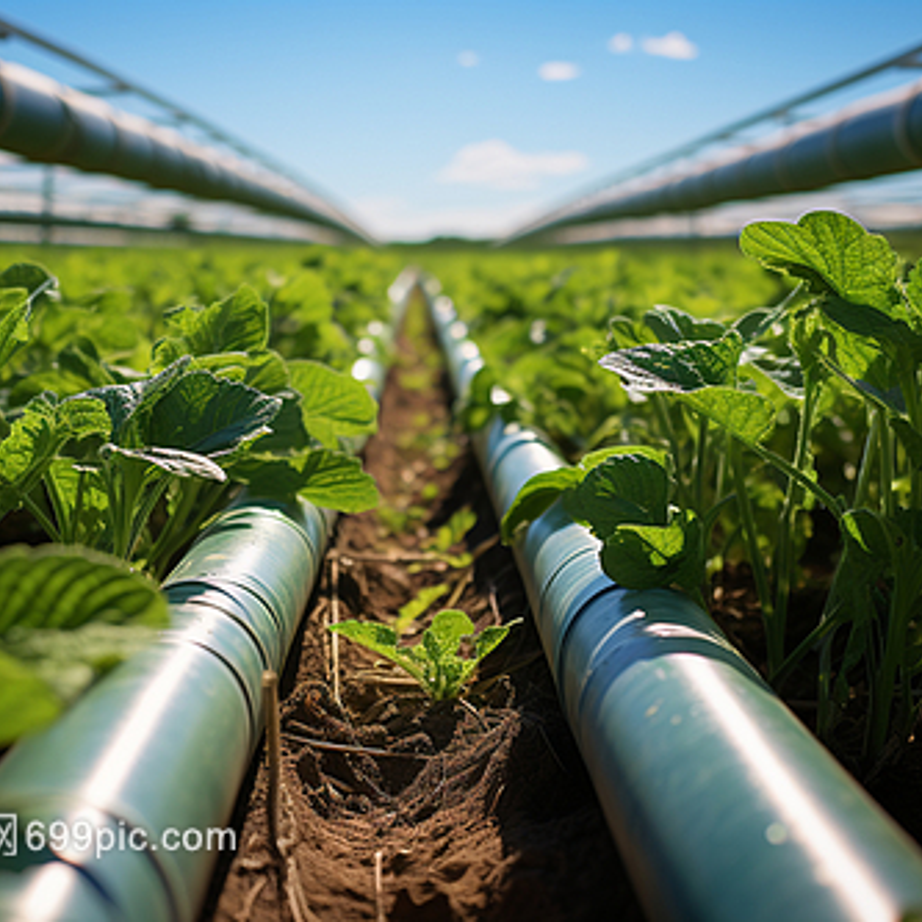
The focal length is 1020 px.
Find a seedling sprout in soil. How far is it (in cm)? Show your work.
Location: (433, 649)
Opposite edges: (330, 629), (494, 649)
Apparent span = √((494 − 330)² + (649 − 629)²) = 165 px
Real span ≈ 11.0 cm
Distance = focal length × real span ÷ apparent span = 1020 × 11.0 ÷ 165 = 68.0 cm
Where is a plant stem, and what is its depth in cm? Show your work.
Location: (793, 505)
Opposite edges: (776, 618), (812, 377)
Apparent span = √((812 − 776)² + (618 − 377)²) = 244 px
Real span ≈ 15.5 cm
Distance = focal length × real span ÷ apparent span = 1020 × 15.5 ÷ 244 = 64.8 cm
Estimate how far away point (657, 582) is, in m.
0.588
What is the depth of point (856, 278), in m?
0.536
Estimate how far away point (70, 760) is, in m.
0.414
